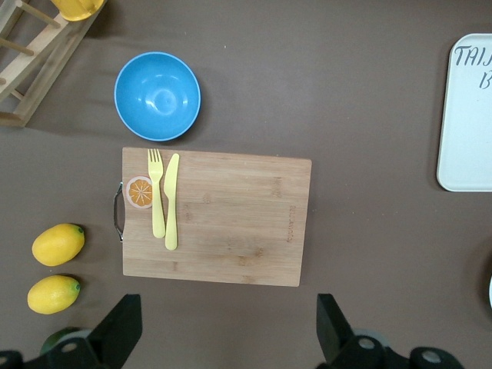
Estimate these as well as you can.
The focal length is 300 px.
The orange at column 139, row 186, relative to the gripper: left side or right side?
Left
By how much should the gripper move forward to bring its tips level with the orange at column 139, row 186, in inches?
14.1 inches
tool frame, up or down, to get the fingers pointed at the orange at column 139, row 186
Up
